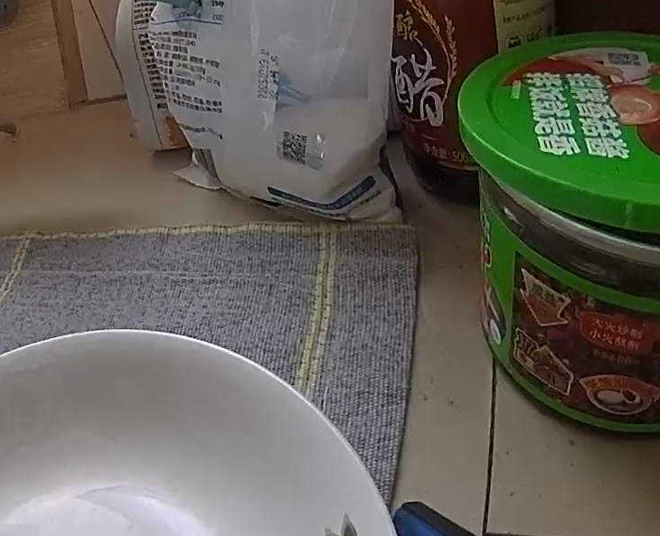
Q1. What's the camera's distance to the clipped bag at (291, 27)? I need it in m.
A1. 0.219 m

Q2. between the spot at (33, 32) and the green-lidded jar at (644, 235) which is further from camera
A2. the spot at (33, 32)

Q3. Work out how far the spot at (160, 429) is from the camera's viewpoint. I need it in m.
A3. 0.170 m

